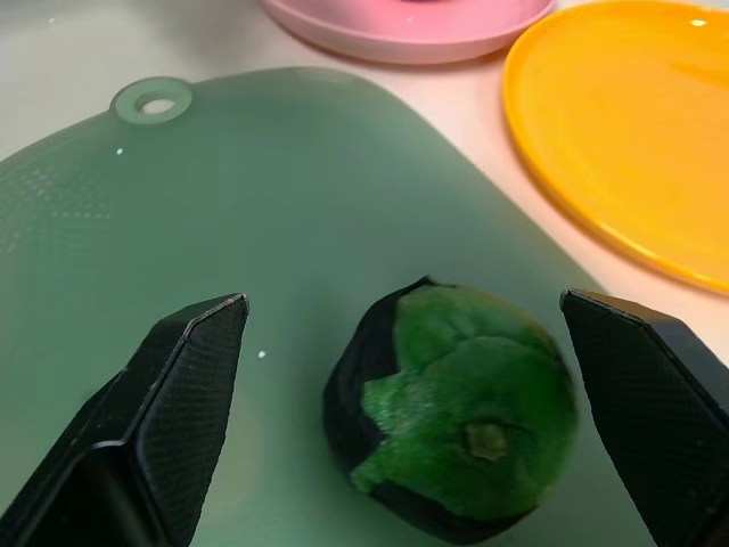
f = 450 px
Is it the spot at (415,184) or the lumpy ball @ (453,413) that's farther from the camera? spot at (415,184)
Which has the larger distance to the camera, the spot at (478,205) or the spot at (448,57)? spot at (448,57)
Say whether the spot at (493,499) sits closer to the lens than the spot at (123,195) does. yes
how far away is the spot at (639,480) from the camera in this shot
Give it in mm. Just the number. 72
